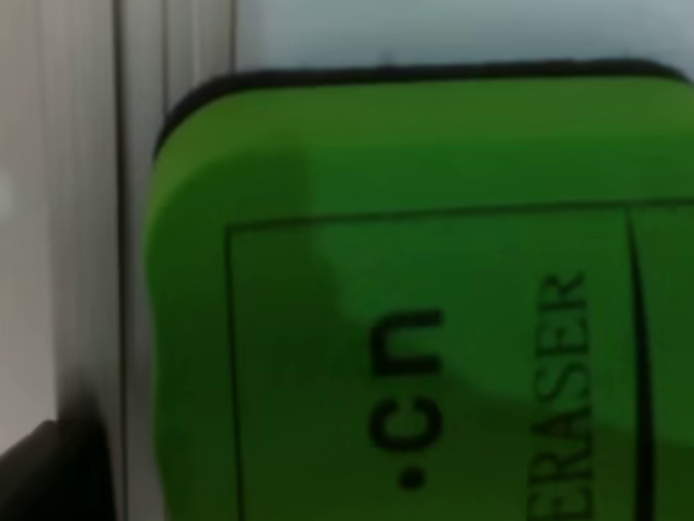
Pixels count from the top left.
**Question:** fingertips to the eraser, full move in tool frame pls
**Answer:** The TCP reaches the eraser after a tool-frame translation of 0.1 cm to the left, 2.6 cm up and 2.0 cm back.

